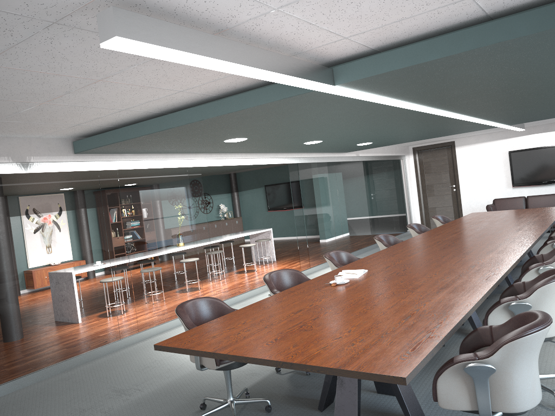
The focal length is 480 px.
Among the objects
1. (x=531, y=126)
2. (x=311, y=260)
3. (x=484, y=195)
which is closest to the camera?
(x=311, y=260)

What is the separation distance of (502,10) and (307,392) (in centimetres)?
265

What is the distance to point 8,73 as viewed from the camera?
97.2 inches

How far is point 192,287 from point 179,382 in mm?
2103

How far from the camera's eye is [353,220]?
953 centimetres

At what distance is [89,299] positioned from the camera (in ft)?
15.7

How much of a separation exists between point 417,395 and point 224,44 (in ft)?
8.09

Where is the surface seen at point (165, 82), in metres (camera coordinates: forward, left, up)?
(3.01, 0.70, 0.79)

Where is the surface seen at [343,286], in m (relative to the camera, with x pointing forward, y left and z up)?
(3.40, -0.47, -0.55)

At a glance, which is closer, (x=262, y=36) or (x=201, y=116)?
(x=262, y=36)

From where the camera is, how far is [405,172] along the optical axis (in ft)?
39.5

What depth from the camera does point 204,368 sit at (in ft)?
9.91

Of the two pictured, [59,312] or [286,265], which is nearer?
[59,312]

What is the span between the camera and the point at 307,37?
2473 mm

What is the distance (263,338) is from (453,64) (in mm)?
1879

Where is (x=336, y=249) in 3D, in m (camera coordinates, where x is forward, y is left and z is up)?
(8.91, -1.10, -0.77)

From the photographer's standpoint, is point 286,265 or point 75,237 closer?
point 75,237

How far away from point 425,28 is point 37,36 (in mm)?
1894

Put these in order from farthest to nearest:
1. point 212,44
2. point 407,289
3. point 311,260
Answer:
point 311,260, point 407,289, point 212,44

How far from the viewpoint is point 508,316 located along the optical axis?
111 inches

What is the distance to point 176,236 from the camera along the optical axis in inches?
227

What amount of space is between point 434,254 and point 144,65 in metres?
2.95

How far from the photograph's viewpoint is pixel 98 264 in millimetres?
4901
